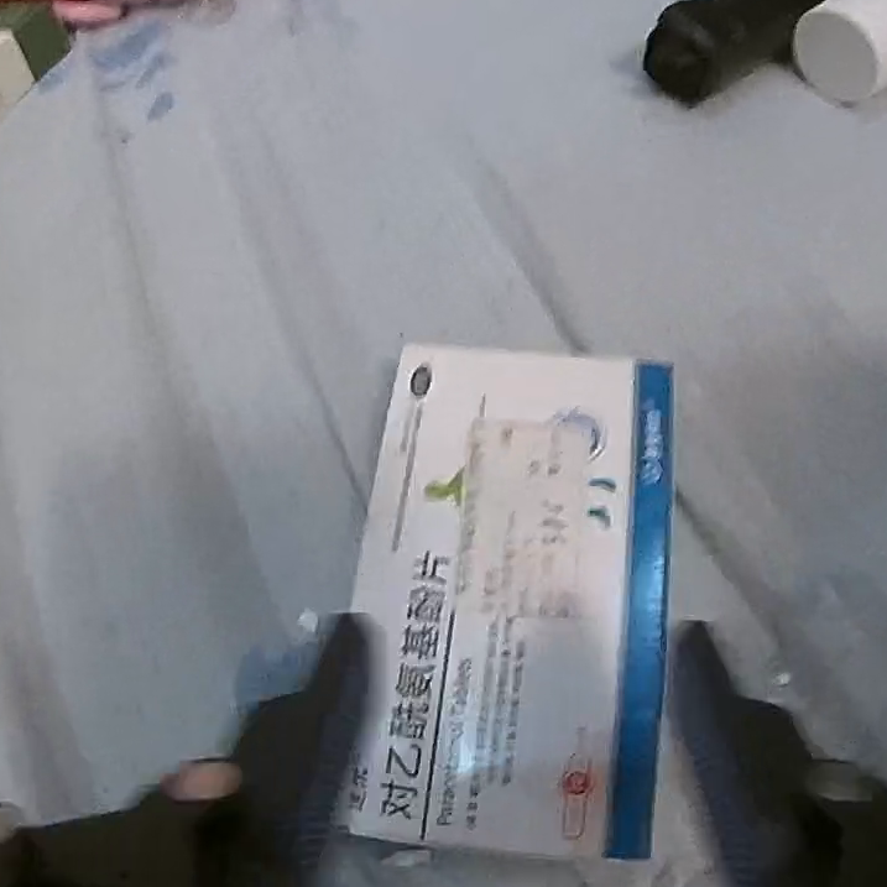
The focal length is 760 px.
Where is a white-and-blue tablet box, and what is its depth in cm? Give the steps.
Position in the image: (528, 608)
Endpoints: (352, 592), (670, 615)
Apparent span = sqrt((670 - 352)^2 + (615 - 592)^2) = 319 px
Actual span ≈ 7.2 cm
Depth = focal length * actual span / apparent span = 760 * 7.2 / 319 = 17.2 cm
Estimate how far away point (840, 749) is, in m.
0.165
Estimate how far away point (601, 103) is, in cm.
27.3
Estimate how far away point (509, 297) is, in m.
0.227
